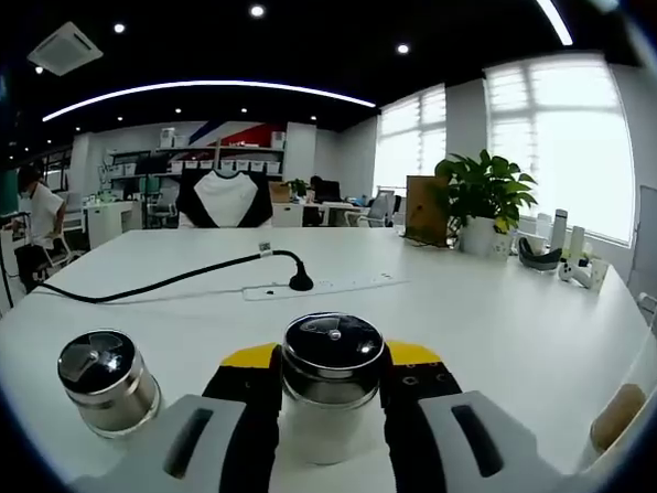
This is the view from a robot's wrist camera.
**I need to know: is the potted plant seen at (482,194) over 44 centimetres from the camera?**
yes

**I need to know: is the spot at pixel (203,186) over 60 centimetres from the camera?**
yes

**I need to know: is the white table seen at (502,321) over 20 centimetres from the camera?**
yes

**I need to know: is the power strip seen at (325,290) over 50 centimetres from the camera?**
no

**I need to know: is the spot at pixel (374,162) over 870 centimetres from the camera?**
no

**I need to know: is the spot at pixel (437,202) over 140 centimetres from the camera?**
no

